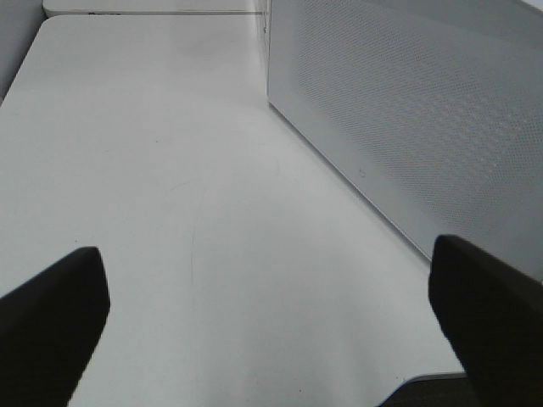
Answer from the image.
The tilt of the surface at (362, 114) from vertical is 0 deg.
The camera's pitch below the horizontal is 53 deg.
